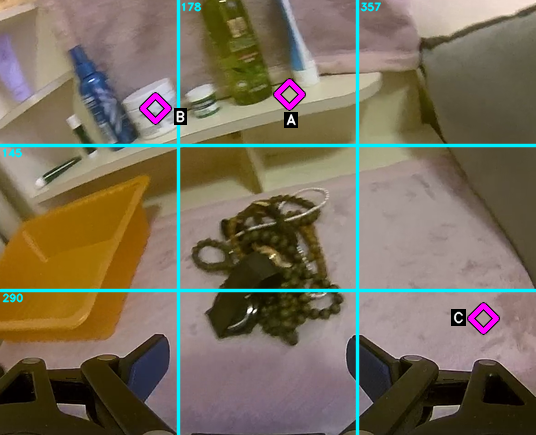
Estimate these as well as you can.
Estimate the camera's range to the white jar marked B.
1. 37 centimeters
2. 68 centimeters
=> 1. 37 centimeters
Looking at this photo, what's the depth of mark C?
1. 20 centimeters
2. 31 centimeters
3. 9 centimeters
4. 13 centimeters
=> 1. 20 centimeters
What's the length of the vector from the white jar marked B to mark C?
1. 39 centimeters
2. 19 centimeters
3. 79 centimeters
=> 1. 39 centimeters
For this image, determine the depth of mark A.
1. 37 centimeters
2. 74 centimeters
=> 1. 37 centimeters
